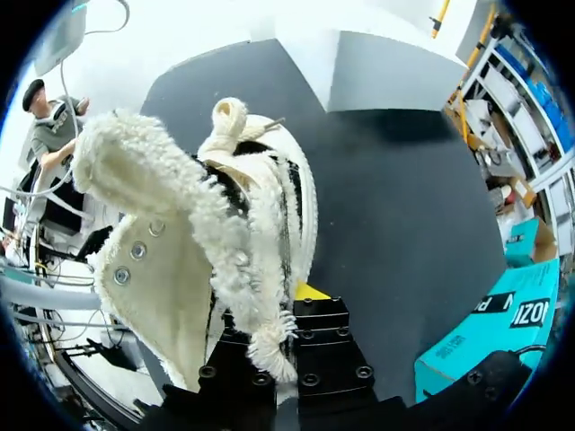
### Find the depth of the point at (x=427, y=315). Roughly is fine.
17 centimetres

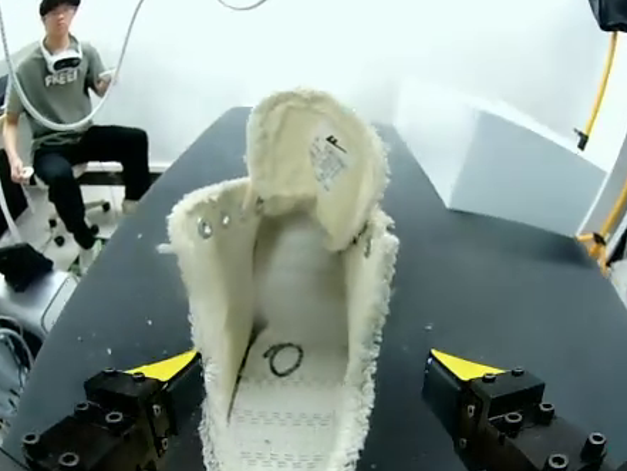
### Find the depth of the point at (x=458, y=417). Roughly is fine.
7 centimetres

